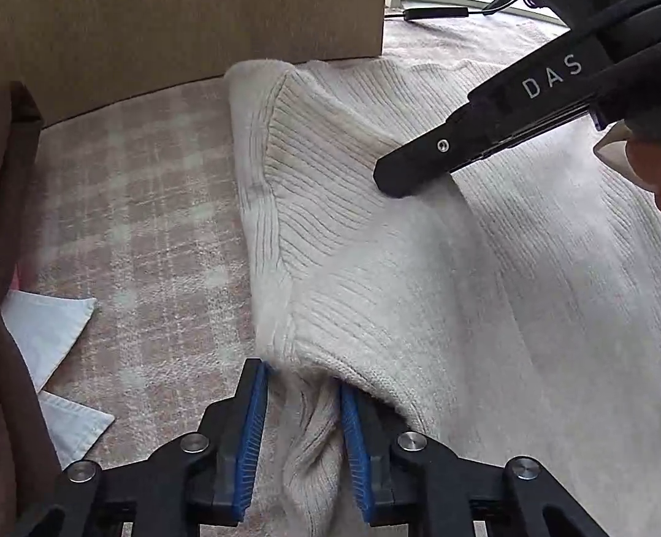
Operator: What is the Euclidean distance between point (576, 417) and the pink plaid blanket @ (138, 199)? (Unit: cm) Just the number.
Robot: 26.8
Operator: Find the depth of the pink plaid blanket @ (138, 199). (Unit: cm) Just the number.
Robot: 19.4
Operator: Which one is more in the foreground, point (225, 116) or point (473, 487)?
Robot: point (473, 487)
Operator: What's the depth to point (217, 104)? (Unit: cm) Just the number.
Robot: 23.8
